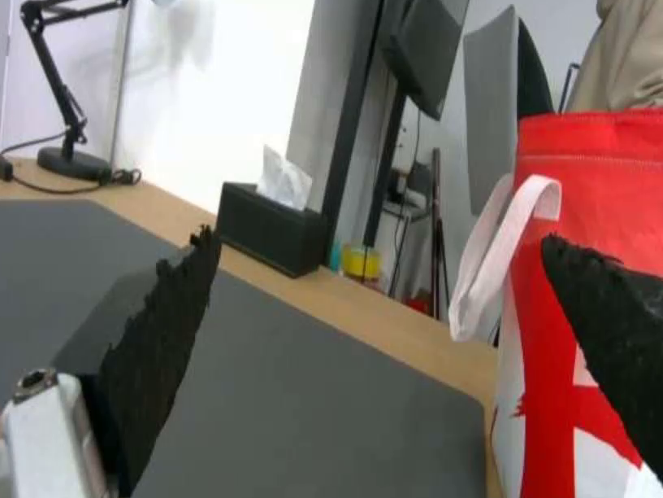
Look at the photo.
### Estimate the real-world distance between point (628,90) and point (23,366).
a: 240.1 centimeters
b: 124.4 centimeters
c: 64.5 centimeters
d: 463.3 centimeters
b

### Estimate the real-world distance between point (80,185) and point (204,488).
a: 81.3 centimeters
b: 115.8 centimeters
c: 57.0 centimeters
a

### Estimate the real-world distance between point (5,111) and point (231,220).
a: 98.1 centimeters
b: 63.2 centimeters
a

